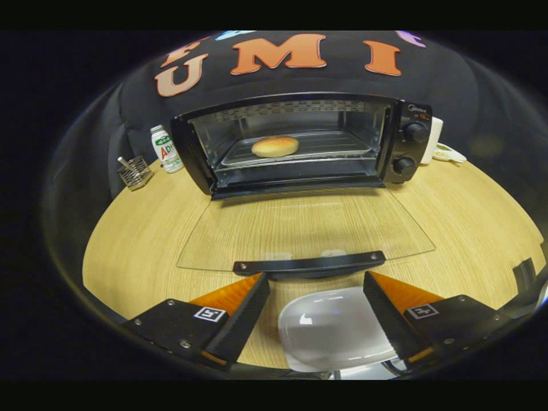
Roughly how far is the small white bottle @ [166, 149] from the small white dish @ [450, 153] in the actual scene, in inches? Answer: about 32.9 in
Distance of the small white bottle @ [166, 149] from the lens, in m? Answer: about 0.464 m
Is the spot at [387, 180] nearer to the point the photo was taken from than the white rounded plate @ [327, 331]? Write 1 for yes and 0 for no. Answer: 0
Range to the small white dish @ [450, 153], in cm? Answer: about 33.9 cm
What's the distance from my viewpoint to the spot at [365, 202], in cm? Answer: about 24.9 cm
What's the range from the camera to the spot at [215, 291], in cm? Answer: about 11.6 cm
